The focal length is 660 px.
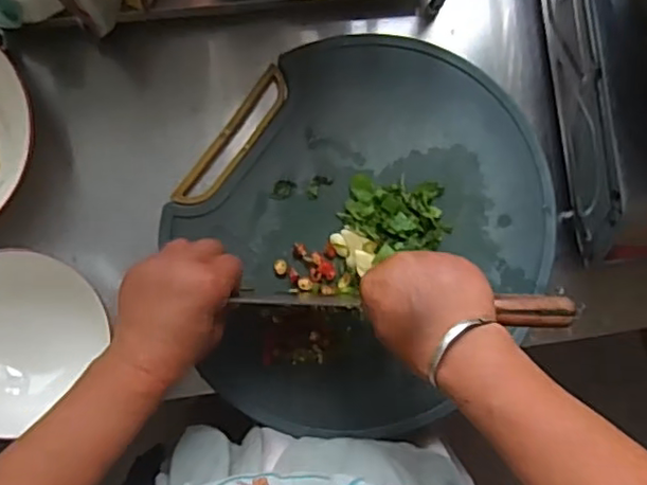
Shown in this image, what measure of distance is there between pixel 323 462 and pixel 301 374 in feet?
0.381

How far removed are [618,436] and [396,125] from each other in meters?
0.328

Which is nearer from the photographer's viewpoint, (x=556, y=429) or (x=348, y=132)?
(x=556, y=429)

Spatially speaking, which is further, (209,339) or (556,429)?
(209,339)

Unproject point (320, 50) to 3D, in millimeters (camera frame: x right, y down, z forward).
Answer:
(-3, -170, 586)

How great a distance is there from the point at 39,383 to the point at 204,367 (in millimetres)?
129

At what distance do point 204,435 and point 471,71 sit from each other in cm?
39.9

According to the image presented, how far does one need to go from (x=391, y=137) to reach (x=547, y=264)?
0.606ft

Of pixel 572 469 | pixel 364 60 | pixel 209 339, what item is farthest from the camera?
pixel 364 60

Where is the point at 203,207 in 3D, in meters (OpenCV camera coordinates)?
(-0.106, -0.032, 0.590)

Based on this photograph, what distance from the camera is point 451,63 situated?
596 millimetres

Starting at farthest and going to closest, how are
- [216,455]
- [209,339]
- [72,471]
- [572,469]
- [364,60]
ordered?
[364,60] > [216,455] > [209,339] > [72,471] > [572,469]

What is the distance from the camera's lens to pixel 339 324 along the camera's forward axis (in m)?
0.586

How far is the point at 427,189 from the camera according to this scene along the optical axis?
589 millimetres

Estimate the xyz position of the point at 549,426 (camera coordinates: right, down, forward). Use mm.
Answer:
(129, 105, 377)

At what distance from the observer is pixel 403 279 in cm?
44.4

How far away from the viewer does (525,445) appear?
381mm

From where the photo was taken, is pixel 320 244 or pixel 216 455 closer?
pixel 216 455

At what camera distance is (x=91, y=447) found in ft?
1.354

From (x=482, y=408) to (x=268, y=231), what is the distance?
26.8cm

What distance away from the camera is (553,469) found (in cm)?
37.1

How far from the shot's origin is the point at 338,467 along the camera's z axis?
0.477m

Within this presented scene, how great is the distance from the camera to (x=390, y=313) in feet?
1.442
